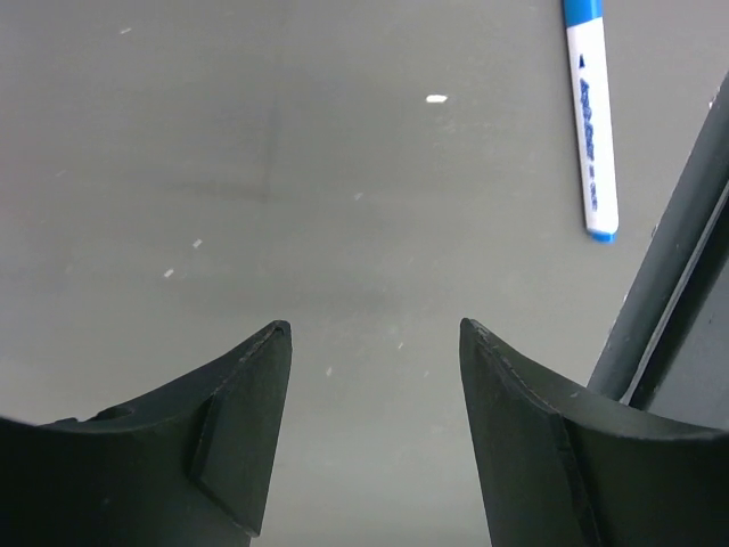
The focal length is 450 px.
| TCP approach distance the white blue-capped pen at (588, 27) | 10 centimetres |
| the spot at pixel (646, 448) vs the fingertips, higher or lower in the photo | lower |
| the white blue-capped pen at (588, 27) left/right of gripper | right |
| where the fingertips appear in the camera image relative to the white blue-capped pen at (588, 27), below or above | below |
